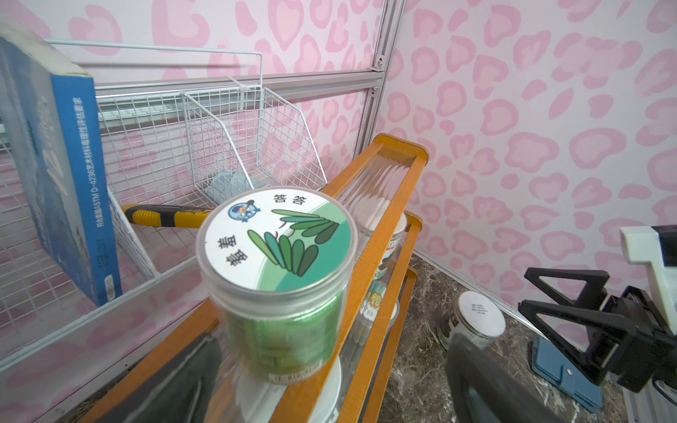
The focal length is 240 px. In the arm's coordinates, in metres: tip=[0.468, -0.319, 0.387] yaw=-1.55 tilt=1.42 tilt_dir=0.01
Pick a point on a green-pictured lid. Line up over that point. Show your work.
Green-pictured lid: pixel (278, 235)
Going straight down, the gripper lands at: (317, 415)
Offset right in the picture: about -0.028 m
Offset up in the picture: about 0.044 m
Picture right, in the arm's axes = (cos(yaw), sin(yaw)) = (cos(-1.55), sin(-1.55)) = (0.021, -1.000)
Picture up, in the arm's axes = (-sin(yaw), cos(yaw)) = (1.000, 0.021)
Move = offset right * picture right + offset up * picture up = -0.028 * (0.021, -1.000) + 0.044 * (1.000, 0.021) = (0.043, 0.029) m
Goal = tip + move = (0.468, -0.319) + (0.043, 0.029) = (0.511, -0.290) m
Distance to move = sqrt(0.043^2 + 0.029^2) = 0.052 m
Lined up before moving (within 0.02 m)? 0.052 >= 0.02, so no
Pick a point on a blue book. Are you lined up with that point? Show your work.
Blue book: pixel (57, 134)
Going straight down, the gripper lands at: (317, 415)
Offset right in the picture: about -0.160 m
Offset up in the picture: about 0.085 m
Picture right, in the arm's axes = (cos(yaw), sin(yaw)) = (cos(-1.55), sin(-1.55)) = (0.021, -1.000)
Picture up, in the arm's axes = (-sin(yaw), cos(yaw)) = (1.000, 0.021)
Move = offset right * picture right + offset up * picture up = -0.160 * (0.021, -1.000) + 0.085 * (1.000, 0.021) = (0.082, 0.162) m
Goal = tip + move = (0.468, -0.319) + (0.082, 0.162) = (0.550, -0.157) m
Distance to move = sqrt(0.082^2 + 0.162^2) = 0.182 m
Lined up (within 0.02 m)? 0.182 >= 0.02, so no
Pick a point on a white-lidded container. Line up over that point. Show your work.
White-lidded container: pixel (476, 320)
Going straight down, the gripper lands at: (317, 415)
Offset right in the picture: about 0.291 m
Offset up in the picture: about 0.190 m
Picture right, in the arm's axes = (cos(yaw), sin(yaw)) = (cos(-1.55), sin(-1.55)) = (0.021, -1.000)
Picture up, in the arm's axes = (-sin(yaw), cos(yaw)) = (1.000, 0.021)
Move = offset right * picture right + offset up * picture up = 0.291 * (0.021, -1.000) + 0.190 * (1.000, 0.021) = (0.196, -0.287) m
Goal = tip + move = (0.468, -0.319) + (0.196, -0.287) = (0.664, -0.606) m
Distance to move = sqrt(0.196^2 + (-0.287)^2) = 0.348 m
Lined up before moving (within 0.02 m)? 0.348 >= 0.02, so no
